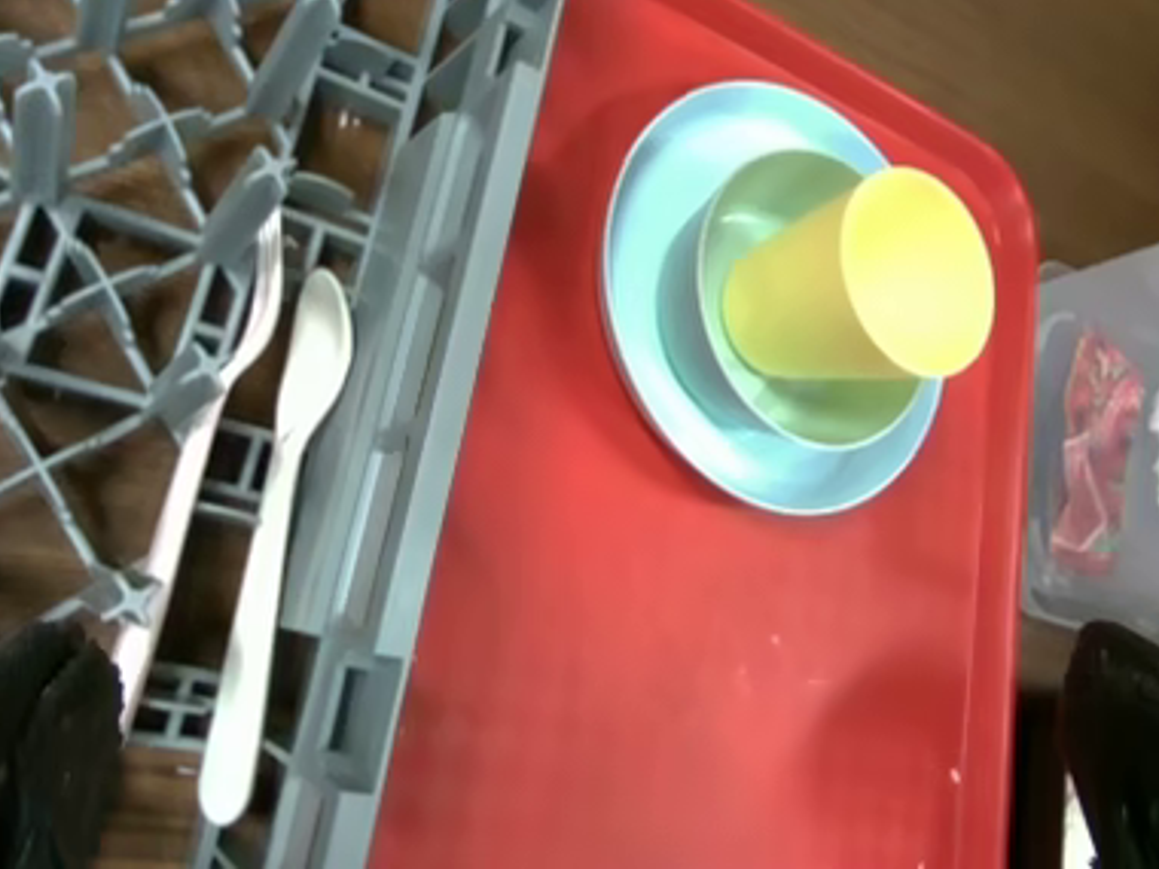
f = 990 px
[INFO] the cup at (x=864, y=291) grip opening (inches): 2.7
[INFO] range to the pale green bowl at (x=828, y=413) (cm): 39.7
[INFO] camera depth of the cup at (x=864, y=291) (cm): 33.8
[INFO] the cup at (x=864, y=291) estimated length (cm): 9.8
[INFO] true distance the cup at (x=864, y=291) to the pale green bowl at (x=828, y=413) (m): 0.076
